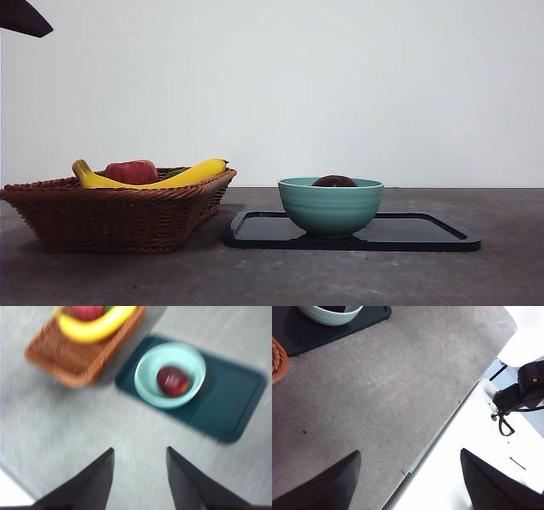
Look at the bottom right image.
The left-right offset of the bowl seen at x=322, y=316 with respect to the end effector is 138 mm to the left.
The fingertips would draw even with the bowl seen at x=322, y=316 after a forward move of 227 mm.
